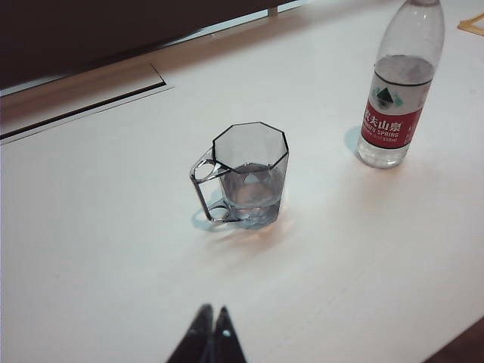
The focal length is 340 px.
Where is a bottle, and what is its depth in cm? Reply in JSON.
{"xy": [412, 41], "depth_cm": 34.4}
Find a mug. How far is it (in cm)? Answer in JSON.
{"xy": [247, 155], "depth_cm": 40.3}
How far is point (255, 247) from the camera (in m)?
0.39
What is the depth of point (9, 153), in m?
0.53
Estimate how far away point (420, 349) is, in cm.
30.6
